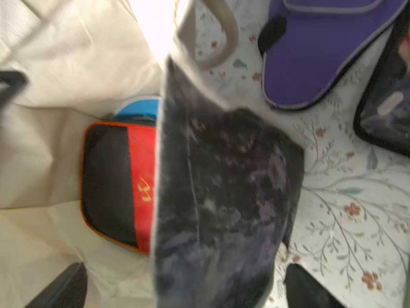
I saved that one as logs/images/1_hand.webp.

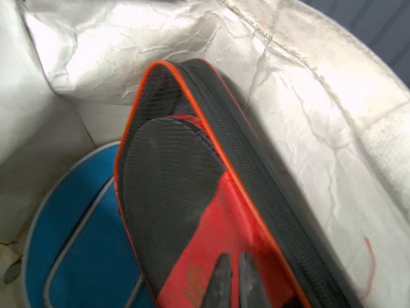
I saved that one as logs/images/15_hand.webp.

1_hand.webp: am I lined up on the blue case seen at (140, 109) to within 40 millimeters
No
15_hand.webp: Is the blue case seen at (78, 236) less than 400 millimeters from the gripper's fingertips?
Yes
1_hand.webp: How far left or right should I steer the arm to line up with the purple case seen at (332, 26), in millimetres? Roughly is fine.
221 to the right
